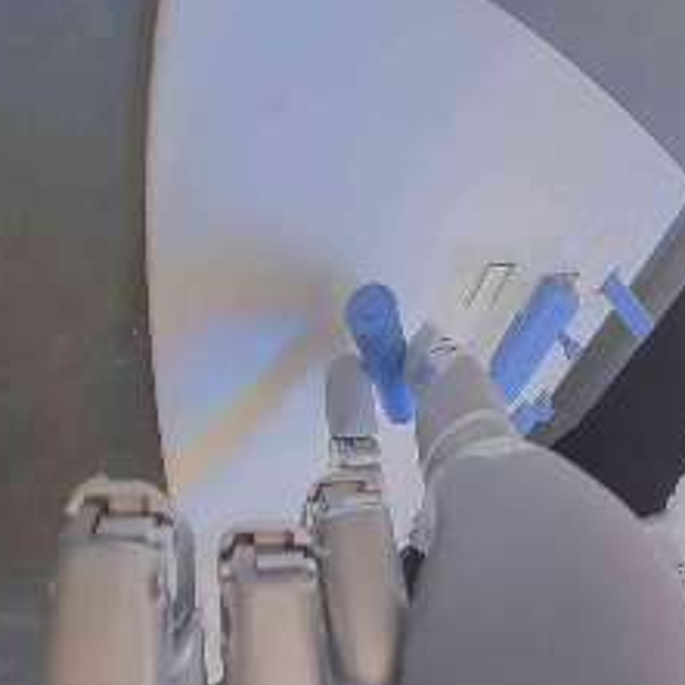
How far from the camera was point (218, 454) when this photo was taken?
144mm

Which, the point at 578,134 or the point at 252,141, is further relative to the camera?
the point at 578,134

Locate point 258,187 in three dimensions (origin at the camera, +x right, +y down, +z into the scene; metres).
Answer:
(-0.020, -0.029, 0.097)

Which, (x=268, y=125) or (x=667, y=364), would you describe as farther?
(x=667, y=364)

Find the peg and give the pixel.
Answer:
(382,345)

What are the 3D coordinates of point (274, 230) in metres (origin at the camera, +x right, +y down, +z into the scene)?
(-0.017, -0.023, 0.107)

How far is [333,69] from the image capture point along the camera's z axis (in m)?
0.09

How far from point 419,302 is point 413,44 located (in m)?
0.08

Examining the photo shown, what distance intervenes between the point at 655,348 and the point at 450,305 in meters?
0.72

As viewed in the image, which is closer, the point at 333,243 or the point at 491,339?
the point at 333,243

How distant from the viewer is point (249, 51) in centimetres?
7.7

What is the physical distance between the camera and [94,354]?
0.326 ft

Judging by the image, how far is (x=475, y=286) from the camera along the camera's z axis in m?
0.18

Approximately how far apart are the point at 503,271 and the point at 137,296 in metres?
0.13

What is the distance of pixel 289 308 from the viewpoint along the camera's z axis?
0.412 ft

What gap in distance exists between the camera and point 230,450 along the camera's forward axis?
0.15 metres

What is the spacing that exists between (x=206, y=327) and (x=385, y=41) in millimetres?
70

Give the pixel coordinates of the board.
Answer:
[333,85]

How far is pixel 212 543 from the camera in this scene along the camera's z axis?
17.5 cm
